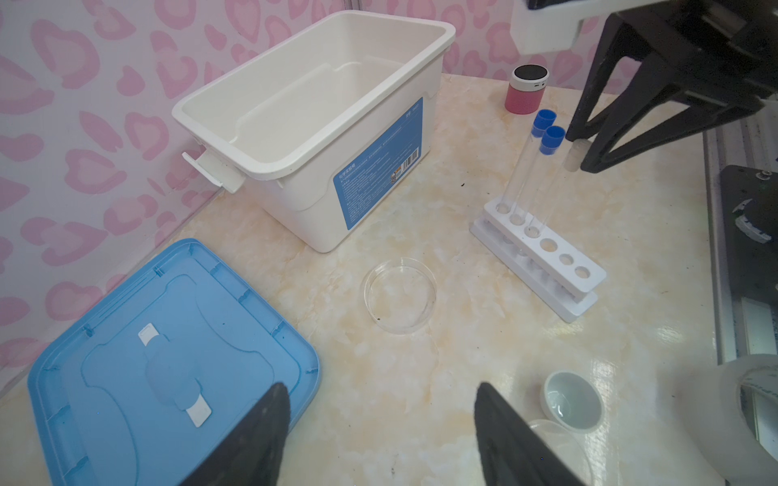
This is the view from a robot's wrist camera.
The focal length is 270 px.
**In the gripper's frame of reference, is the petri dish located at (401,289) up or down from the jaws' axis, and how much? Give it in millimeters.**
Down by 121 millimeters

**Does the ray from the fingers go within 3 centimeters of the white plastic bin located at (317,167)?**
Nope

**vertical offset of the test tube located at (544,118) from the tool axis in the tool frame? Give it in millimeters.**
Up by 71 millimeters

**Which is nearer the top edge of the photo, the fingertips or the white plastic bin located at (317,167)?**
The white plastic bin located at (317,167)

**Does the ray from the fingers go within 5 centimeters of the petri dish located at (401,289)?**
Nope

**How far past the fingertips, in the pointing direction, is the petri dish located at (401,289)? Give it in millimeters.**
227 millimeters

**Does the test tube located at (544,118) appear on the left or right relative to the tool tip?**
Right

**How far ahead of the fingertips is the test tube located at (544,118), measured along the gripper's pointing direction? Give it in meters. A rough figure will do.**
0.19 meters

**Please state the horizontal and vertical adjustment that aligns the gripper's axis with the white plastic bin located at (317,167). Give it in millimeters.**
Left by 61 millimeters, then up by 24 millimeters

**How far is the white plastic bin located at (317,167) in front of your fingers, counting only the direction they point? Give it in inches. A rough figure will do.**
9 inches

